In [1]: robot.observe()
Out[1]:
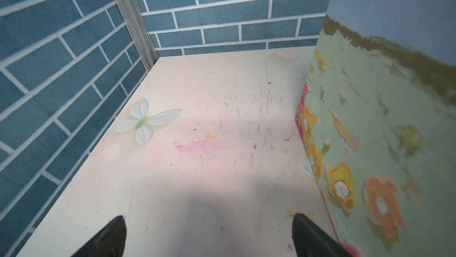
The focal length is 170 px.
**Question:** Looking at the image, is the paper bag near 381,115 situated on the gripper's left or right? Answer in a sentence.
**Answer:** From the hand's current position, the paper bag near 381,115 is to the right.

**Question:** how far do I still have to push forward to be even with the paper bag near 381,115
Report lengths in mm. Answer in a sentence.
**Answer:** The gripper's remaining advance to be level with the paper bag near 381,115 is 30 mm.

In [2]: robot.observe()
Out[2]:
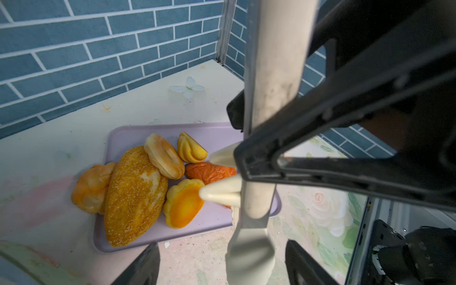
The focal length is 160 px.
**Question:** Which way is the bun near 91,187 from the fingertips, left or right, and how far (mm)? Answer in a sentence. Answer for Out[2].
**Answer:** The TCP must translate sideways to align with the bun near 91,187, by 216 mm left.

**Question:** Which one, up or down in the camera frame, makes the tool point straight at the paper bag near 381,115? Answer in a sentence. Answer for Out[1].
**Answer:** Going by the hand-eye camera, the hand must shift toward the paper bag near 381,115 up.

